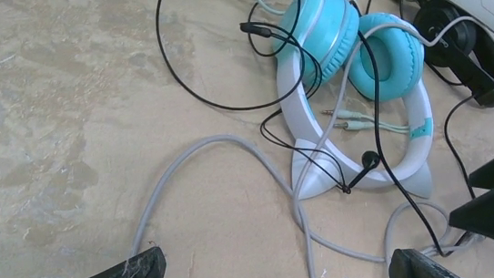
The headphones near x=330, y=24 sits 24 centimeters from the gripper's fingertips.
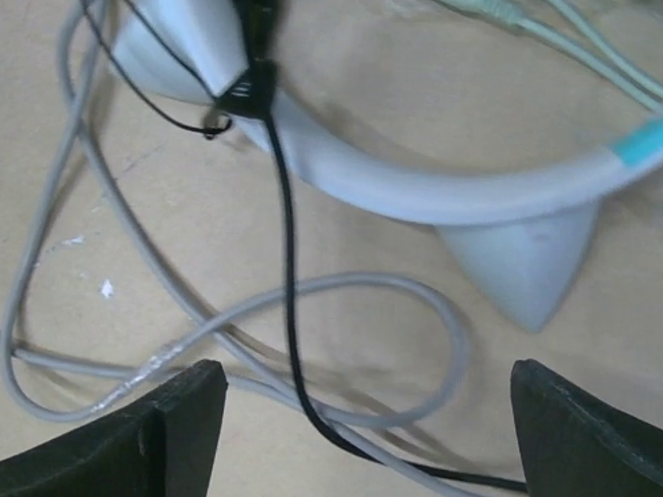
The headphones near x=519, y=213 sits 6 centimeters from the gripper's fingertips.
